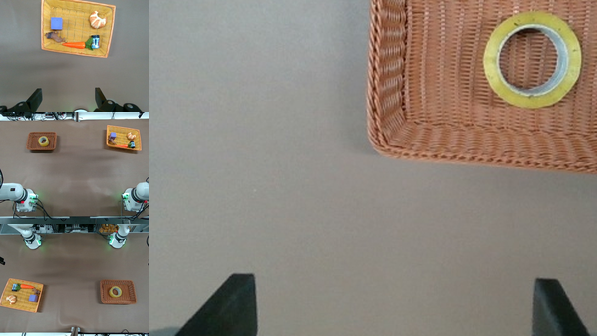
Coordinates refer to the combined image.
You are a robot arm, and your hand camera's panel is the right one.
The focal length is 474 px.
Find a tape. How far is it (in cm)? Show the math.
Location: (491, 60)
Edges: (483, 60), (581, 60)
Apparent size = 581 - 483 = 98 px
Real size ≈ 11.5 cm
Distance = focal length * real size / apparent size = 474 * 11.5 / 98 = 55.6 cm
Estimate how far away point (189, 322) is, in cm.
12.0
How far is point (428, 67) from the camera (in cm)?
60.9
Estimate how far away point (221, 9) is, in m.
0.616
